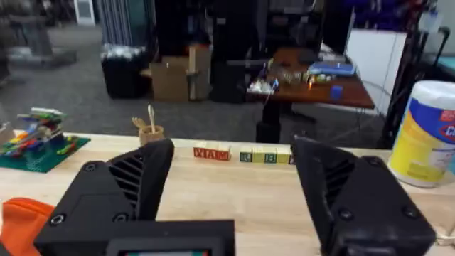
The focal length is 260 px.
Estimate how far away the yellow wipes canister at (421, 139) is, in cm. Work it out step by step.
True size ≈ 22.9 cm
Endpoints: (421, 80), (421, 187)
Size in pixels = 187 − 80 = 107 px
Distance from the camera = focal length × true size ÷ size in pixels = 260 × 22.9 ÷ 107 = 55.6 cm
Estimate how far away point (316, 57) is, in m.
2.117
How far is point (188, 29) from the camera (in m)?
3.804
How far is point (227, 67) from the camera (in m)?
3.251
